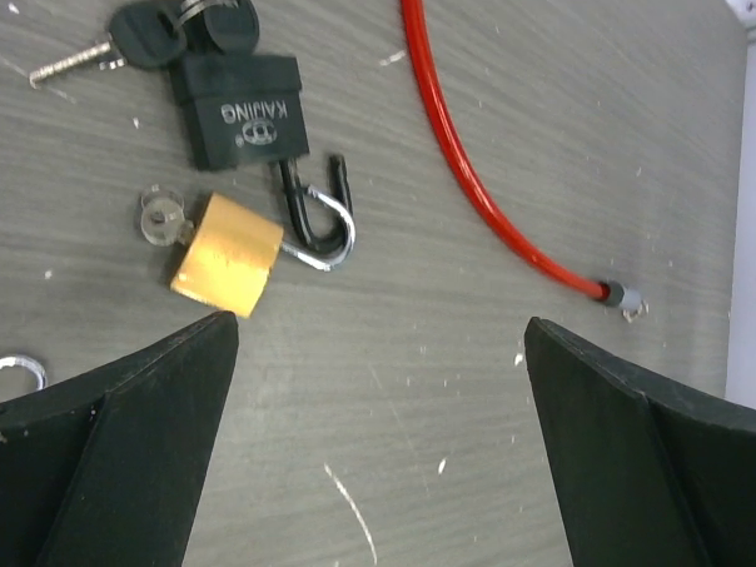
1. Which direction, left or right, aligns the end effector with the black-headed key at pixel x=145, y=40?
I'm going with left.
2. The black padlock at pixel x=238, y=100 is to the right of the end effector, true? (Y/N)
N
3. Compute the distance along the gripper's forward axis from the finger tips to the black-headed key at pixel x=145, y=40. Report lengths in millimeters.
Roughly 121 millimeters ahead of the tips.
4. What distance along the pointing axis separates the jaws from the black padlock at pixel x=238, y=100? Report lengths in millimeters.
Roughly 111 millimeters ahead of the tips.
